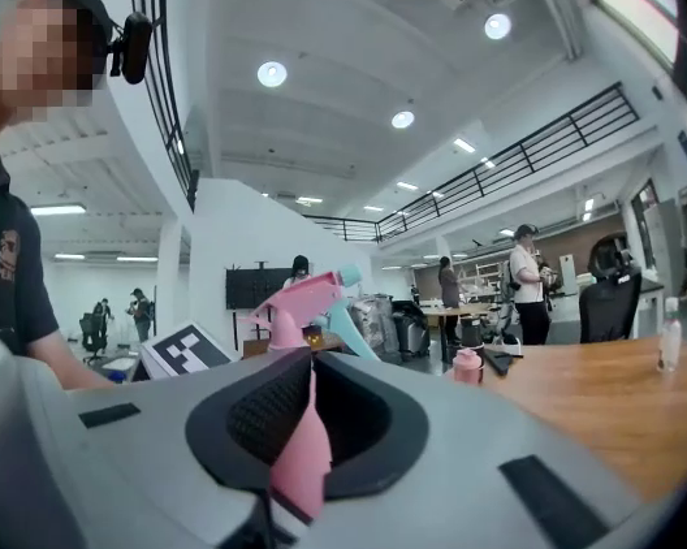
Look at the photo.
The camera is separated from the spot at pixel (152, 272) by 3.68 metres.
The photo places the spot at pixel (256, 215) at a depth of 3.01 metres.
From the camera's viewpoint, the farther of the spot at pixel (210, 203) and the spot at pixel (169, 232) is the spot at pixel (210, 203).
